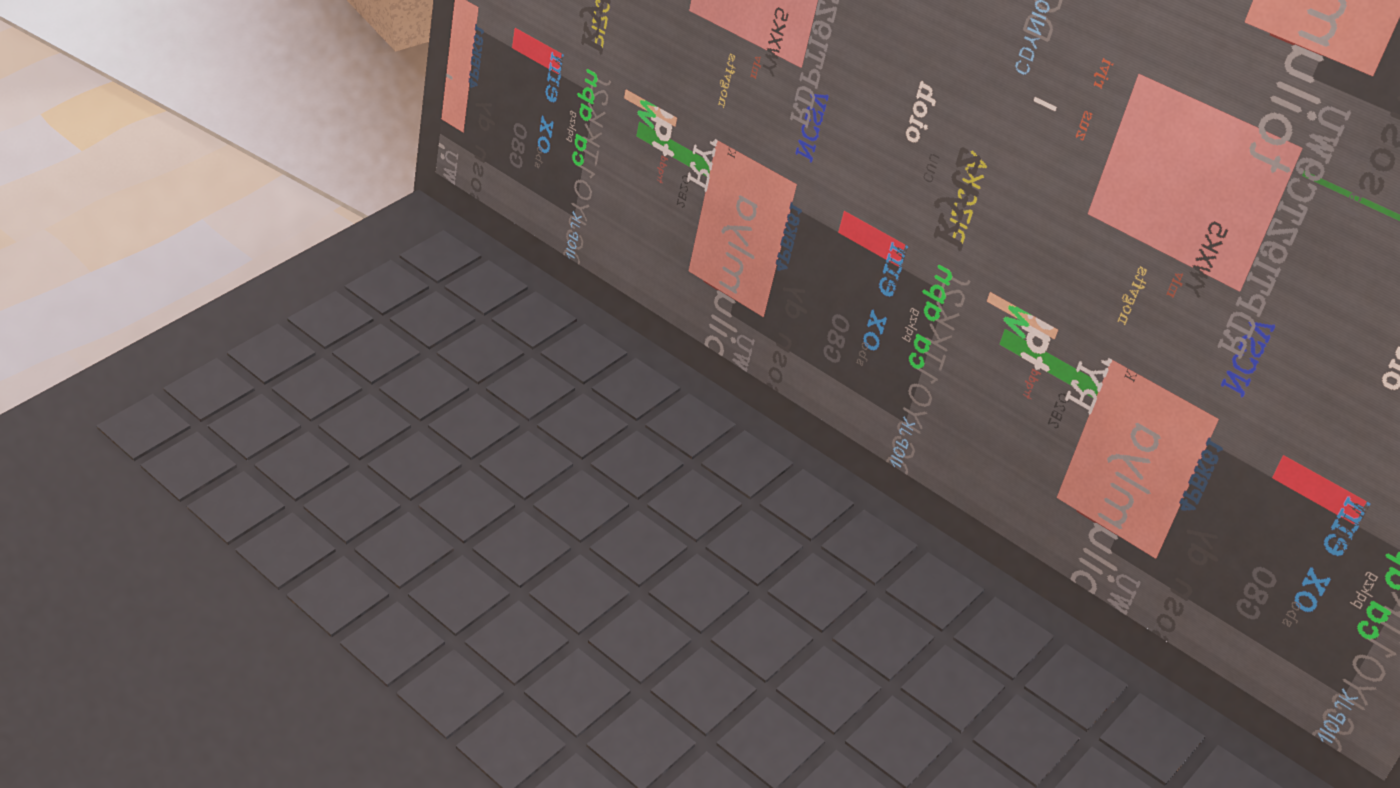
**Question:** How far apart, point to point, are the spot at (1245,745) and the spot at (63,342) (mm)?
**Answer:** 317

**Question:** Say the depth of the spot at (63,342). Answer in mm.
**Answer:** 439

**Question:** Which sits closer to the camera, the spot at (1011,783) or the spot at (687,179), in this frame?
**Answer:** spot at (1011,783)

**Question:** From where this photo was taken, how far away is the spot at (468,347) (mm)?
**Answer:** 421

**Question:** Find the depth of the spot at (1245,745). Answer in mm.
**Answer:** 340

